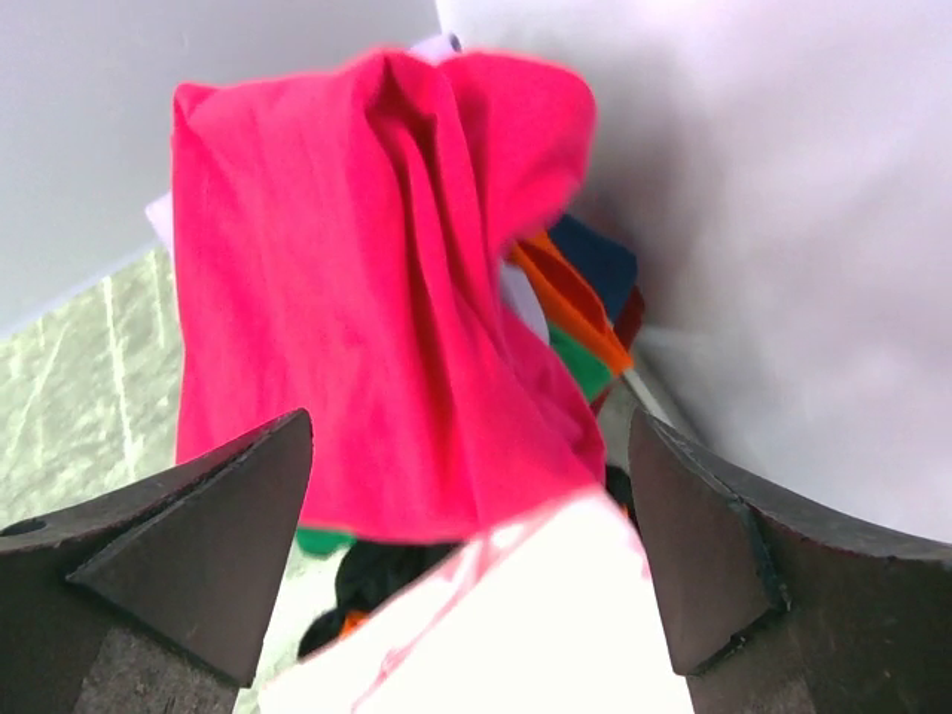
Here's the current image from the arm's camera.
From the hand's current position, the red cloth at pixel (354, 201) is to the left.
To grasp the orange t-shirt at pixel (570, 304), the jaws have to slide right.
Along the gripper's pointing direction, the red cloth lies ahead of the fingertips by 7 cm.
